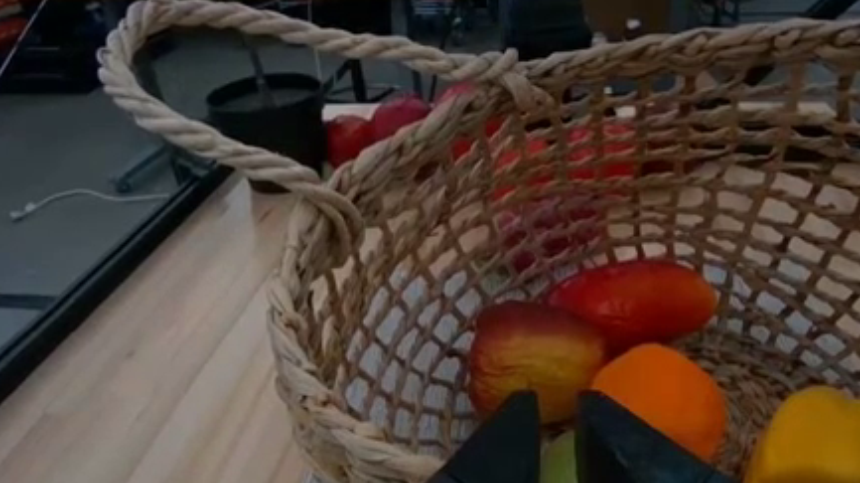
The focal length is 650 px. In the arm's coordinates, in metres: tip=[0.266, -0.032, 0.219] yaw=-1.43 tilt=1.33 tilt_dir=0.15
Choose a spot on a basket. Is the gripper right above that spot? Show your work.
Basket: pixel (721, 187)
Where the gripper would land: below the picture
Gap right in the picture ≈ 0.101 m
Gap up in the picture ≈ 0.244 m
Picture right, in the arm's axes = (cos(yaw), sin(yaw)) = (cos(-1.43), sin(-1.43)) = (0.140, -0.990)
Picture up, in the arm's axes = (-sin(yaw), cos(yaw)) = (0.990, 0.140)
Move = gap right × picture right + gap up × picture up = 0.101 × (0.140, -0.990) + 0.244 × (0.990, 0.140) = (0.256, -0.066) m
New position = tip + move = (0.266, -0.032) + (0.256, -0.066) = (0.522, -0.098) m
Length of the move = √(0.256² + (-0.066)²) = 0.264 m
Lined up (within 0.02 m)? 0.264 ≥ 0.02, so no
